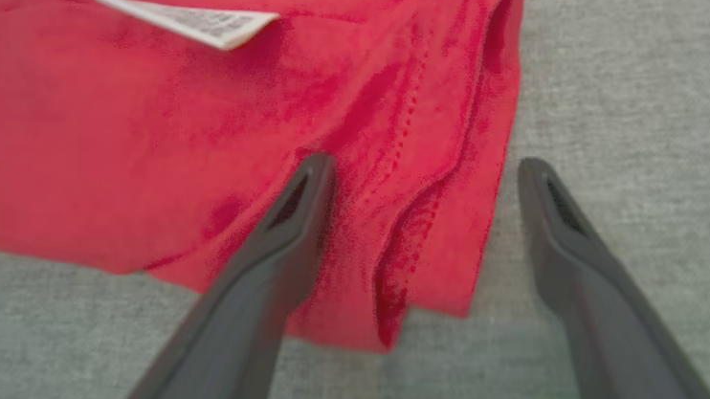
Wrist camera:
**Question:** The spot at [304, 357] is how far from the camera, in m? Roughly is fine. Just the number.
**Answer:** 0.10

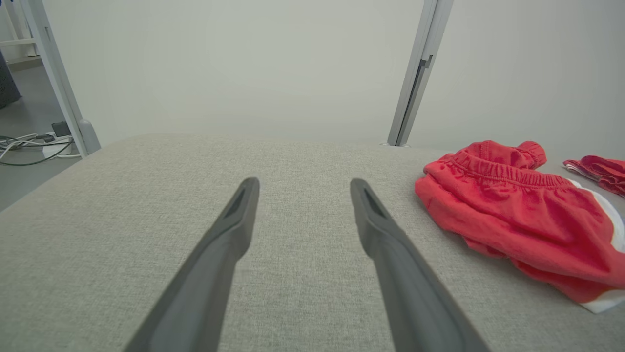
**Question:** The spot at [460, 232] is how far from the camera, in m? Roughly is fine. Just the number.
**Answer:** 0.22

